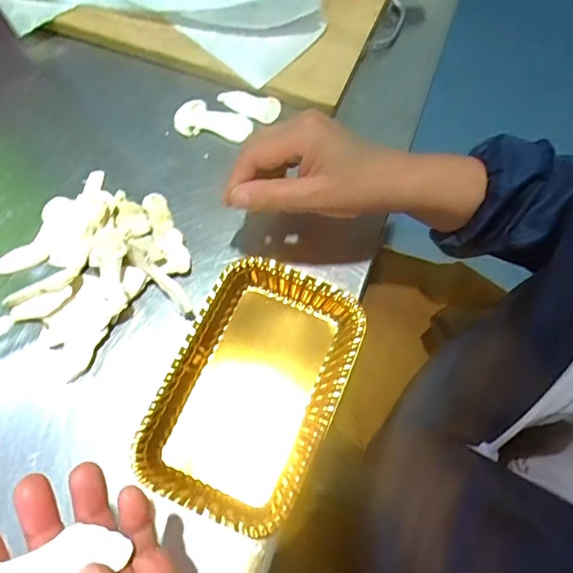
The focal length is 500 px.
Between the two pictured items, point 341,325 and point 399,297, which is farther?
point 399,297

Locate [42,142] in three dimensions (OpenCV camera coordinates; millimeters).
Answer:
(-237, -140, 486)

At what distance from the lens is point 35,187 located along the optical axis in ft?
1.529

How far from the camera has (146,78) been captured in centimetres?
52.7

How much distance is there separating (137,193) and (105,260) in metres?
0.088

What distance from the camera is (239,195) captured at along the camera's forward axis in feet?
1.218

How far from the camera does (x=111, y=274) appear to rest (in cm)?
40.4

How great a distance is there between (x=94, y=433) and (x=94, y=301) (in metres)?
0.104

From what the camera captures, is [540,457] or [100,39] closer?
[540,457]

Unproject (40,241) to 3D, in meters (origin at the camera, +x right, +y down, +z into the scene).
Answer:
(-0.216, -0.040, 0.439)

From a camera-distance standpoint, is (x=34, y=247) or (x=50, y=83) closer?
(x=34, y=247)

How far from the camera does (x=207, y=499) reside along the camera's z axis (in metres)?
0.353

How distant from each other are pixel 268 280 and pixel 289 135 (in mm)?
124

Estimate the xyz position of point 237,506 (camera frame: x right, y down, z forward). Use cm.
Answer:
(-3.5, 15.6, 35.5)

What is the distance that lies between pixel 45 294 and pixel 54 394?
8.0cm

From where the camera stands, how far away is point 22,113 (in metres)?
0.501

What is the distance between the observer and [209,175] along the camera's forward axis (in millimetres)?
478

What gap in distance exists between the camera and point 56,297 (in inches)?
15.85

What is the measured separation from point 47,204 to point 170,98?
162 mm

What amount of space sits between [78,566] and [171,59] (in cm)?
47.1

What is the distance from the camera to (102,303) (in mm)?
402

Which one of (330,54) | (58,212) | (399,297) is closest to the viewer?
(58,212)

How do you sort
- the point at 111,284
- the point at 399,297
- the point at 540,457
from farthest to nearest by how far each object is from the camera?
the point at 399,297
the point at 111,284
the point at 540,457
